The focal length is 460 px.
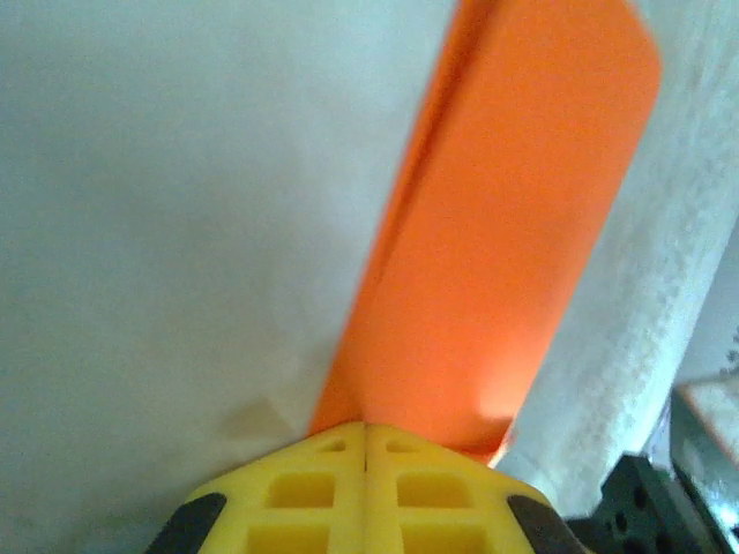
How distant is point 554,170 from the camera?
122 mm

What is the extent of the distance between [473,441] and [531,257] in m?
0.058

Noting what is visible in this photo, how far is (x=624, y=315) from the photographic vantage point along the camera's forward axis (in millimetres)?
241

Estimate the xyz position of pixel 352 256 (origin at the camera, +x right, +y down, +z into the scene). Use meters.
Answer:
(-0.002, -0.004, 0.077)

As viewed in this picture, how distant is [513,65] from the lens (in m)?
0.093

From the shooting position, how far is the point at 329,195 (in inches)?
2.71

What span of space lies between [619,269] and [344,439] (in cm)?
17.3

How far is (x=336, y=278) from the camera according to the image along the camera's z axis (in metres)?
0.076

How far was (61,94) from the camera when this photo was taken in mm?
42

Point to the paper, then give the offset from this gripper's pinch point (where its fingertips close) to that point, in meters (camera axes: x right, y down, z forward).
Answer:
(508,231), offset (0.036, -0.047, 0.020)

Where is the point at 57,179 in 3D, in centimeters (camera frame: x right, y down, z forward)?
(-3.0, -1.0, 4.4)

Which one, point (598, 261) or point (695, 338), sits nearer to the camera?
point (598, 261)

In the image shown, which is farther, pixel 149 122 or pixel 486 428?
pixel 486 428

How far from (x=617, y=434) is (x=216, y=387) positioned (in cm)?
38.5

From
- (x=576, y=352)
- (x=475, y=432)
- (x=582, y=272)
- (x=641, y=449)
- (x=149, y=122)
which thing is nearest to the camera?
(x=149, y=122)

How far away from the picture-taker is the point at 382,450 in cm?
7.7

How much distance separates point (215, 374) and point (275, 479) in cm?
2.0

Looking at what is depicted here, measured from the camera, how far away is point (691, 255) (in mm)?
343
